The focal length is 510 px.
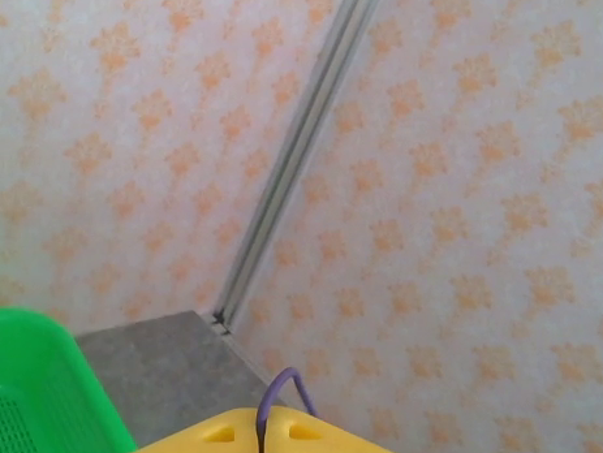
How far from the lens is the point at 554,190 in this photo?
0.636 m

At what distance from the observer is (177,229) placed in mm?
757

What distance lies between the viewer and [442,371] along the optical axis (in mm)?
722

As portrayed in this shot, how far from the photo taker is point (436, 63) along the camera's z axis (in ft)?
2.338

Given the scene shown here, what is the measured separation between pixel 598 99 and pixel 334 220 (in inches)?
14.79

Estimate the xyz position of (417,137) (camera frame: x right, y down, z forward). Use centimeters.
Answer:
(15.9, -12.3, 73.3)

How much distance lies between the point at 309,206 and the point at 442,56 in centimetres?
29.4

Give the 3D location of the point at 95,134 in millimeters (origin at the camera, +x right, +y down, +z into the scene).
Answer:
(-235, -105, 569)

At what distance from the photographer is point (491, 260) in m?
0.680

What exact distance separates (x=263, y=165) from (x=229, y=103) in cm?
14.9

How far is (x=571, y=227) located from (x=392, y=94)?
0.961ft

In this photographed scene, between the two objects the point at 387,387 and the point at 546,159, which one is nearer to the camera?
the point at 546,159

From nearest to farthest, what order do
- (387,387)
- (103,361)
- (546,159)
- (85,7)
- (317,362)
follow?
(85,7) < (546,159) < (103,361) < (387,387) < (317,362)

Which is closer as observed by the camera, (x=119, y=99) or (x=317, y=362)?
(x=119, y=99)

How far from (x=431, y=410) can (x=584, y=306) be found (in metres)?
0.247

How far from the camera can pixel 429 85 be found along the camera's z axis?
72.0 cm

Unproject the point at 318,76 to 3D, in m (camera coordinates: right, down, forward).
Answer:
(0.024, -0.228, 0.791)

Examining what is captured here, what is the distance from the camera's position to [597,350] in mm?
613

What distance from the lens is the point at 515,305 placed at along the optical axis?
66.4cm

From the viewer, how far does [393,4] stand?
2.440 feet

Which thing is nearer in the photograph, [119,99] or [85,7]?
[85,7]

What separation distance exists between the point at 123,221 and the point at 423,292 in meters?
0.427

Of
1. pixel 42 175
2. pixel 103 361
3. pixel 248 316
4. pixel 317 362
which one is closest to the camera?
pixel 42 175
